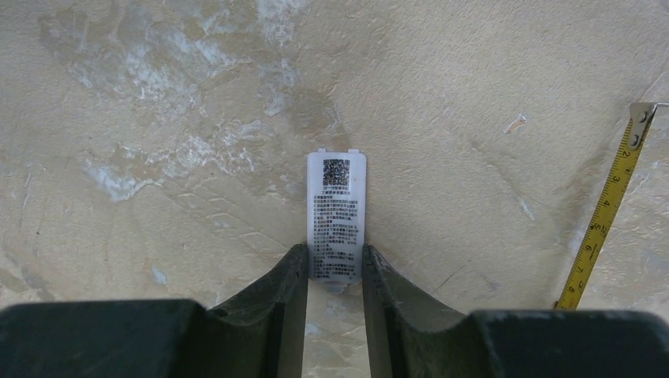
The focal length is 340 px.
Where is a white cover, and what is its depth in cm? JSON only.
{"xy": [335, 213], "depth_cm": 14.2}
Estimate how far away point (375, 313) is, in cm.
9.1
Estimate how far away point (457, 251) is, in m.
0.151
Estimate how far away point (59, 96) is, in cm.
13.5
